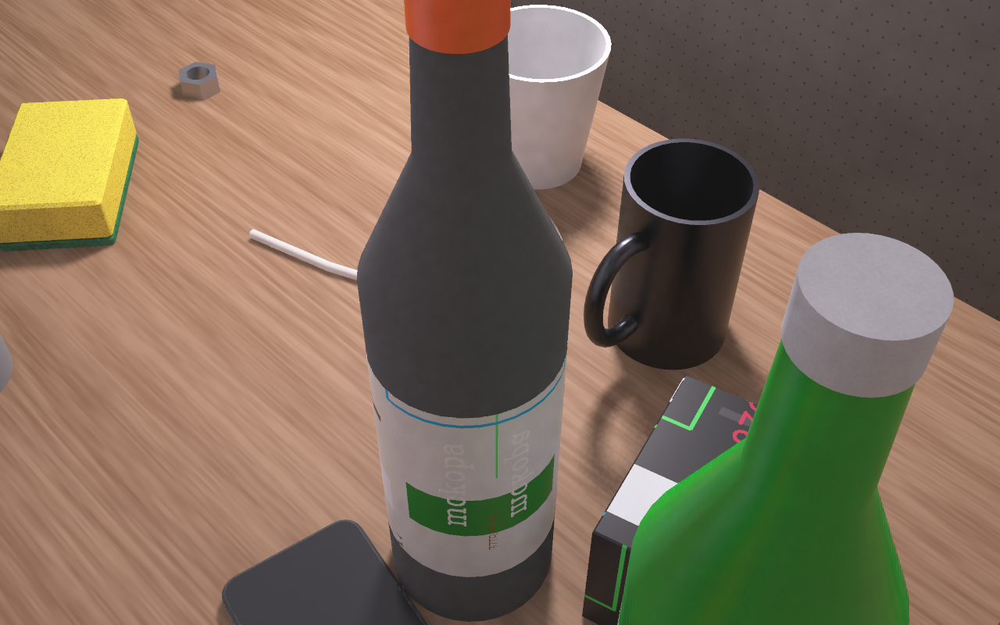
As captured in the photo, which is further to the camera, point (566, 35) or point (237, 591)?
point (566, 35)

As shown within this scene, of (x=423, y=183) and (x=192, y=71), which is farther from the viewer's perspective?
(x=192, y=71)

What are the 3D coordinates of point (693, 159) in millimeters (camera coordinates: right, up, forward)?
(102, 80, 565)

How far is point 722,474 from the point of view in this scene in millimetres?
267

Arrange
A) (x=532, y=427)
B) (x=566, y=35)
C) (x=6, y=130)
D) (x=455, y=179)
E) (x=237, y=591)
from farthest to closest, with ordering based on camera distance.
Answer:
(x=6, y=130) > (x=566, y=35) > (x=237, y=591) > (x=532, y=427) > (x=455, y=179)

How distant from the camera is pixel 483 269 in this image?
343 millimetres

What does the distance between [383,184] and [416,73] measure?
0.393 m

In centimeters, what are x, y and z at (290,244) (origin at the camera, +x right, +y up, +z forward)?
(-12.9, 4.2, 66.0)

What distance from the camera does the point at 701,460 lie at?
46.1 cm

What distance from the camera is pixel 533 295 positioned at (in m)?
0.355

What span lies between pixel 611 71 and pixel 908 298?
673 millimetres

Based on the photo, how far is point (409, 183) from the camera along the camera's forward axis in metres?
0.340

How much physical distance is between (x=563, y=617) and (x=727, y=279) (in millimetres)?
189

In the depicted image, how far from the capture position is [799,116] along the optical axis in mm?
744

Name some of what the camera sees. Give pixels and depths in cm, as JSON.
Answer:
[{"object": "mug", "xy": [673, 255], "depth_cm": 53.0}, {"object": "nut", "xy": [199, 80], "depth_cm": 75.5}]

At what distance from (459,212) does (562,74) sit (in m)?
0.391

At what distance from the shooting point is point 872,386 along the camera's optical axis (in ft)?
0.694

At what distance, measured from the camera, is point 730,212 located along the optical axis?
57.1 centimetres
